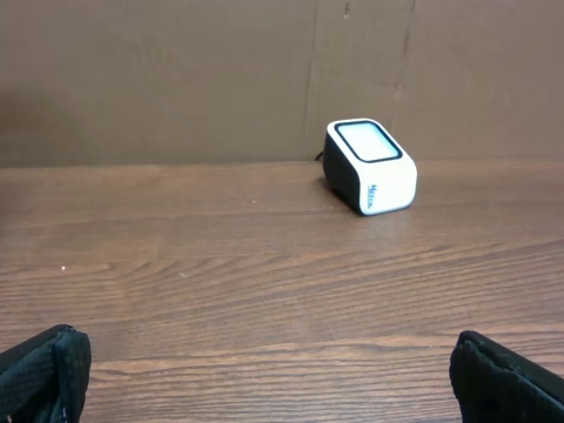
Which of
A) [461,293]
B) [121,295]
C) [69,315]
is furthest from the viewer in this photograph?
[461,293]

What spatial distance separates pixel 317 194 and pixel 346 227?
0.088 meters

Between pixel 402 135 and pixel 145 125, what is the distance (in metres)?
0.423

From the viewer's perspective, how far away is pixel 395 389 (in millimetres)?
279

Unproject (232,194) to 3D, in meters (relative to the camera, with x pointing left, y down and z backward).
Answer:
(0.070, -0.024, -0.528)

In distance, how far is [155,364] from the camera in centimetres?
28.2

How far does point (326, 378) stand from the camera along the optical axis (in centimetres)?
28.3

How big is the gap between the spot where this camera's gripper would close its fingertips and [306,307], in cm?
25.7

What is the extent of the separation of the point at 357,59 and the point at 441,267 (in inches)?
13.42

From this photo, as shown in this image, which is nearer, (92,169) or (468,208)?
(468,208)

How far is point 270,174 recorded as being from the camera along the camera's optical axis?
589mm

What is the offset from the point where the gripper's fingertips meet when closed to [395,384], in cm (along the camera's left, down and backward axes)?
(-8.8, 9.3, -18.7)

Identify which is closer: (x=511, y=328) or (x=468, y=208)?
(x=511, y=328)

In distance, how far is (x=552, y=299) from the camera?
0.374 meters

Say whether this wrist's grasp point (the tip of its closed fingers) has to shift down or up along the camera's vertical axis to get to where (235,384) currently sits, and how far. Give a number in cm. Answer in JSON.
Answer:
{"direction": "down", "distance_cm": 9.1}

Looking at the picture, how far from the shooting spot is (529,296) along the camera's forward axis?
1.231 ft

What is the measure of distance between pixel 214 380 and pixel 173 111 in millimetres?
426

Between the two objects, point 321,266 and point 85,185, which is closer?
point 321,266

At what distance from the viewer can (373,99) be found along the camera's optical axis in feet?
2.023

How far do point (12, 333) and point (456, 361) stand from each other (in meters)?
0.337

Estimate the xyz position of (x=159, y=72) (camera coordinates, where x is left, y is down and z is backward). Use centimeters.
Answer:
(17.8, -20.2, -54.6)

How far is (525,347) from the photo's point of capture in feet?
1.052

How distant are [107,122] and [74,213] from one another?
0.175m

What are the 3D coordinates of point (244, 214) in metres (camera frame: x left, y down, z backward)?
(0.047, 0.004, -0.482)

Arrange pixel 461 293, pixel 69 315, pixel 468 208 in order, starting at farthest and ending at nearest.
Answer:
pixel 468 208
pixel 461 293
pixel 69 315

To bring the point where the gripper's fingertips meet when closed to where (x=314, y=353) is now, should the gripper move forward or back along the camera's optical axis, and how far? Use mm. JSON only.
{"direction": "forward", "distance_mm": 207}

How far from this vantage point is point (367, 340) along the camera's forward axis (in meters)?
0.317
